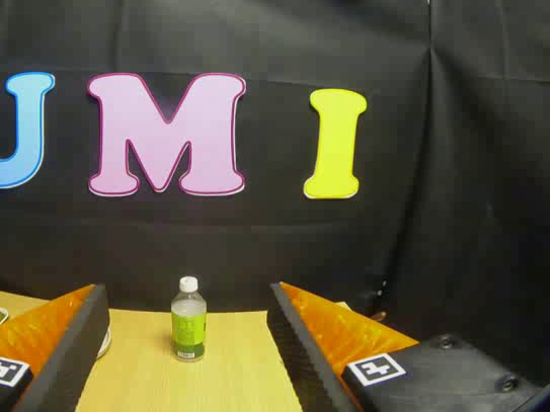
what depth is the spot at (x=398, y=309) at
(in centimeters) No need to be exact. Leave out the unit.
93
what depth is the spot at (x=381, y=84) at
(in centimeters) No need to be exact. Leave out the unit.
78
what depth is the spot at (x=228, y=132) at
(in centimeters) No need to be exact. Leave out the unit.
71
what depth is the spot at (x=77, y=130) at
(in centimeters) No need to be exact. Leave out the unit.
62
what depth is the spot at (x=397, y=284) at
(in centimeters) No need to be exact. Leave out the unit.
93
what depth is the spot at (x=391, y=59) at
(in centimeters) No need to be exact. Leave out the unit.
77
